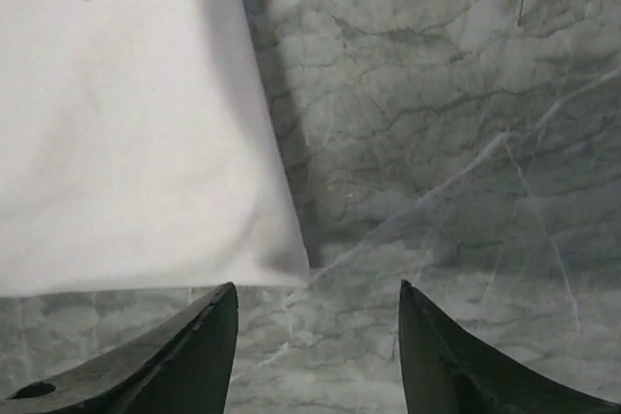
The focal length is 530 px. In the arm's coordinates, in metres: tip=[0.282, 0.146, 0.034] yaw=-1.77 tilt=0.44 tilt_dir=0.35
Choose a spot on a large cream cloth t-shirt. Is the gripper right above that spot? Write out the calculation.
Large cream cloth t-shirt: pixel (88, 144)
Spot straight below the gripper: (336, 257)
Error right in the image ~ -0.071 m
Error up in the image ~ 0.038 m
Image right, in the arm's axes = (cos(yaw), sin(yaw)) = (cos(-1.77), sin(-1.77)) = (-0.198, -0.980)
Image up, in the arm's axes = (-sin(yaw), cos(yaw)) = (0.980, -0.198)
Move = error right * image right + error up * image up = -0.071 * (-0.198, -0.980) + 0.038 * (0.980, -0.198) = (0.051, 0.062) m
Target = tip + move = (0.282, 0.146) + (0.051, 0.062) = (0.333, 0.208) m
Distance to move = sqrt(0.051**2 + 0.062**2) = 0.080 m
Lined up (within 0.02 m)? 0.080 >= 0.02, so no
